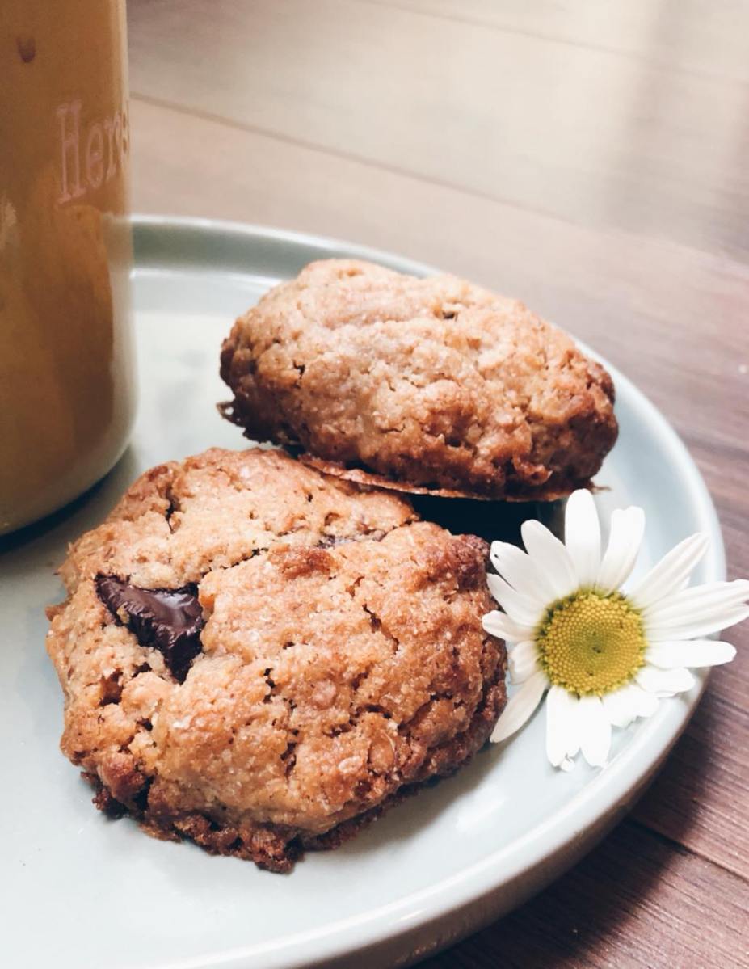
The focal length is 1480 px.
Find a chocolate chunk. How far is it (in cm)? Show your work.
Pixel: (158, 618)
Edges: (97, 575), (199, 650)
Apparent size = √((199 - 97)² + (650 - 575)²) = 127 px
Actual size ≈ 1.9 cm
Distance = focal length × actual size / apparent size = 1480 × 1.9 / 127 = 22.1 cm
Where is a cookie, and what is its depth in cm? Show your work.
Pixel: (268, 654)
Edges: (52, 654), (501, 654)
Apparent size = 501 - 52 = 449 px
Actual size ≈ 6.8 cm
Distance = focal length × actual size / apparent size = 1480 × 6.8 / 449 = 22.4 cm
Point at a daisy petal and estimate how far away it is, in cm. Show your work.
Pixel: (582, 536)
Edges: (578, 490), (587, 584)
Apparent size = √((587 - 578)² + (584 - 490)²) = 94 px
Actual size ≈ 1.6 cm
Distance = focal length × actual size / apparent size = 1480 × 1.6 / 94 = 25.2 cm
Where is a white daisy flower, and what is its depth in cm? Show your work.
Pixel: (602, 628)
Edges: (491, 735), (706, 539)
Apparent size = √((706 - 491)² + (735 - 539)²) = 291 px
Actual size ≈ 4.7 cm
Distance = focal length × actual size / apparent size = 1480 × 4.7 / 291 = 23.9 cm
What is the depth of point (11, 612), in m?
0.250
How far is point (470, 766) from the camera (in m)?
0.230
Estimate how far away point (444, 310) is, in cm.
26.1
